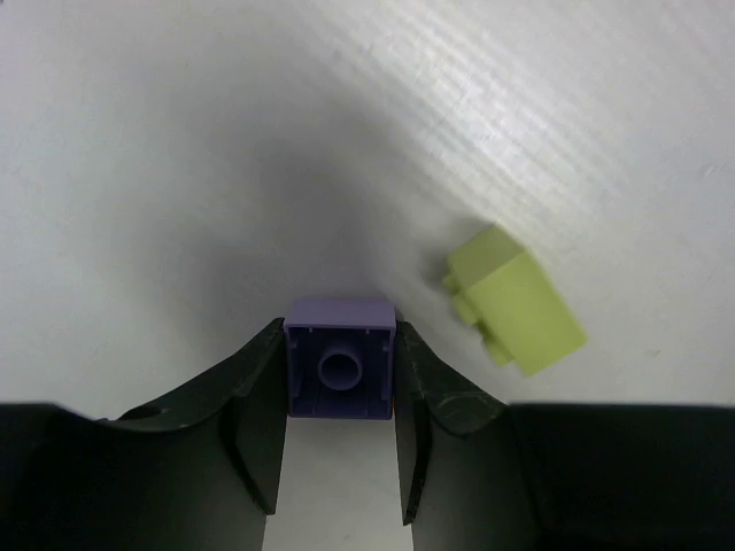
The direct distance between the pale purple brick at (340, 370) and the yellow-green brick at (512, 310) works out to 5.2 cm.
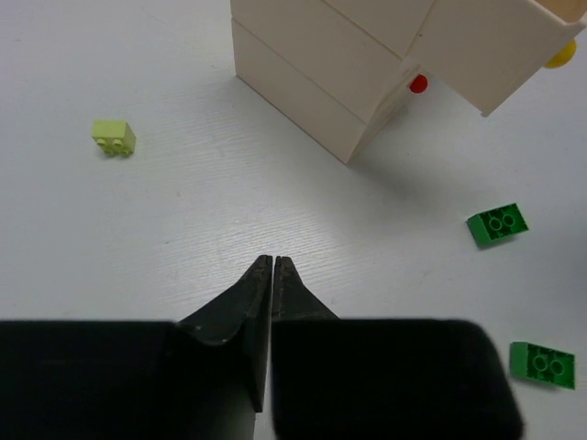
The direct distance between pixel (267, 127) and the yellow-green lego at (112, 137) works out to 16.0 cm.
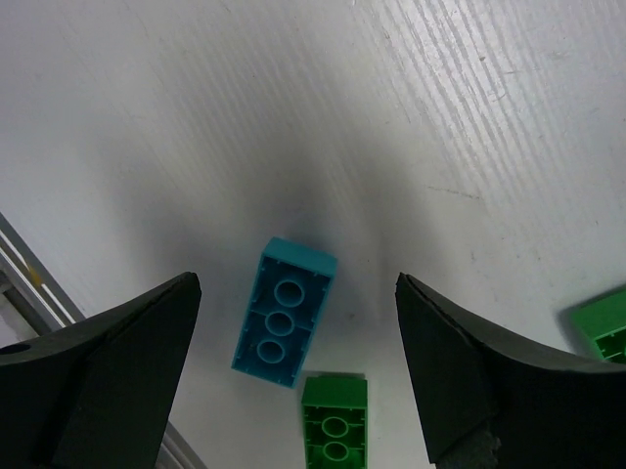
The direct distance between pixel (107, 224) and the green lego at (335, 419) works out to 15.2 cm.
